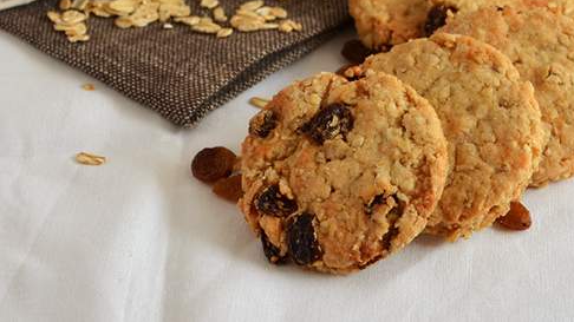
(1) Does the round cookie at <343, 170> surpass 3 cm in width?
Solution: yes
(2) Checking: how far is the round cookie at <343, 170> from my camera right now, in centimetres? No need to be exact.
Solution: 47
